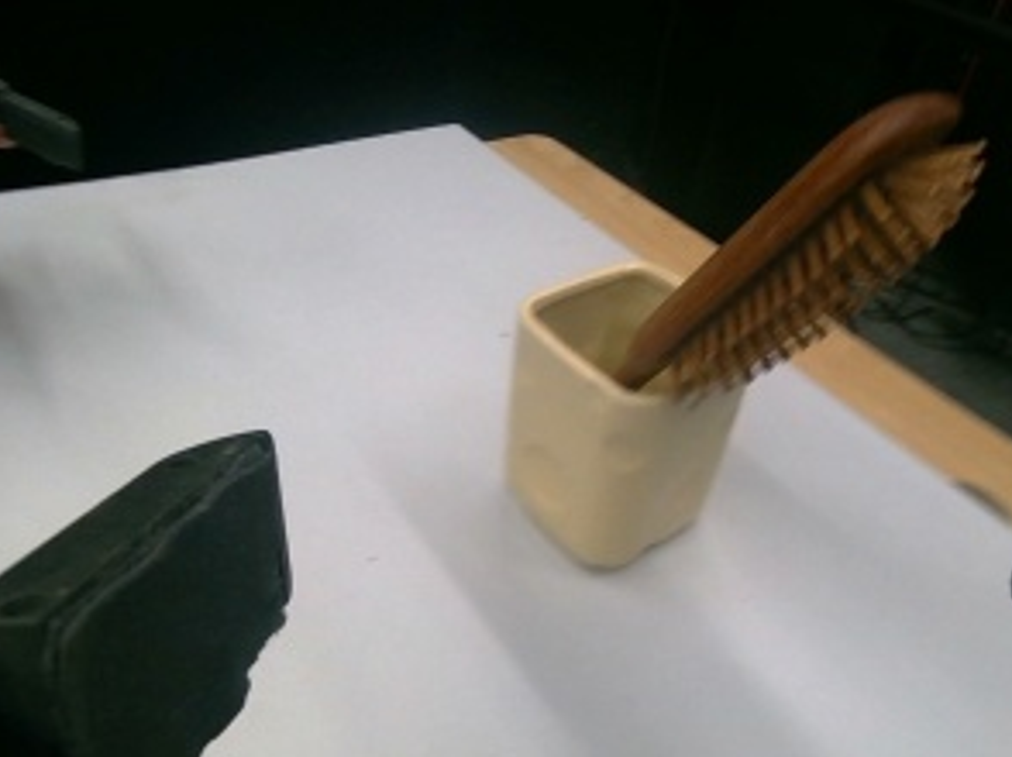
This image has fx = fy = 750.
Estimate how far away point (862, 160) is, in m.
0.209
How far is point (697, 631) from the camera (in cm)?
33.2
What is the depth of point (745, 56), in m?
1.628
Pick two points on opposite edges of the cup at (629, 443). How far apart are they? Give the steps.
Actual size ≈ 12.7 cm
Opposite edges: (543, 294), (679, 530)
Apparent size = √((679 − 543)² + (530 − 294)²) = 272 px
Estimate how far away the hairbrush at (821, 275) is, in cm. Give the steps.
Actual size ≈ 4.2 cm
Opposite edges: (760, 211), (855, 311)
Apparent size = √((855 − 760)² + (311 − 211)²) = 138 px
Distance from the camera = focal length × actual size ÷ apparent size = 750 × 4.2 ÷ 138 = 22.8 cm
